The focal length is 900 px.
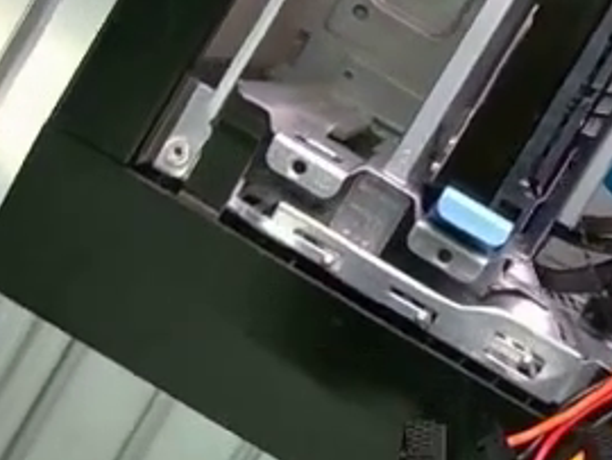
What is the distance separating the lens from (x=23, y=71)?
37.0 centimetres

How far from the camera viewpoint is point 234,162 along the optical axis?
0.186 meters

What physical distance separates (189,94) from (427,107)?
50mm

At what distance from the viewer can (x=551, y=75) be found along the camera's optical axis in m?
0.187

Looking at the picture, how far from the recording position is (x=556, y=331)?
19.6 centimetres

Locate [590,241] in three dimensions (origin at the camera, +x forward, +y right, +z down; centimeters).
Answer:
(27.2, 8.8, 0.4)

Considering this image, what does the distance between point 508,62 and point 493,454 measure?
80mm

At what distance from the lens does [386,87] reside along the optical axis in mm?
340

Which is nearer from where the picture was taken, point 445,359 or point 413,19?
point 445,359

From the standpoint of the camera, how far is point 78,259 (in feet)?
0.621

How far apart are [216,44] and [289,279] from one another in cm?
4.9

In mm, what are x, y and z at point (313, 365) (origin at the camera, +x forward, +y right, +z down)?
(186, 2, 27)

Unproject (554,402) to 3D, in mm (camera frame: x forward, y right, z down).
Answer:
(183, 51, 35)

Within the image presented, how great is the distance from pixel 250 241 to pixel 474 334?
0.161 ft

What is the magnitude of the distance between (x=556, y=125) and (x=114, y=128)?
91mm

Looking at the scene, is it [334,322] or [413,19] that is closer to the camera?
[334,322]

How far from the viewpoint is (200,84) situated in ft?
0.608

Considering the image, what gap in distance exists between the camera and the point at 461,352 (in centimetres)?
18.6

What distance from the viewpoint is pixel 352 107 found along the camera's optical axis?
1.046ft

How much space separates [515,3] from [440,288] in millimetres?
64
